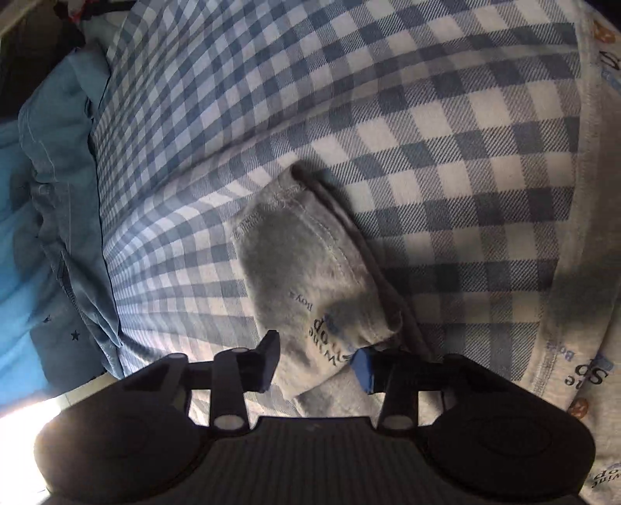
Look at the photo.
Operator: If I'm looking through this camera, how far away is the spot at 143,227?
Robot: 27.0 centimeters
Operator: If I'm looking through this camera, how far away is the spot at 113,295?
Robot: 50.5 centimeters
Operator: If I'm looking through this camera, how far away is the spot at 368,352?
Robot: 10.2 centimeters
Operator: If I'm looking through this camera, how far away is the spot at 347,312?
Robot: 11.4 centimeters
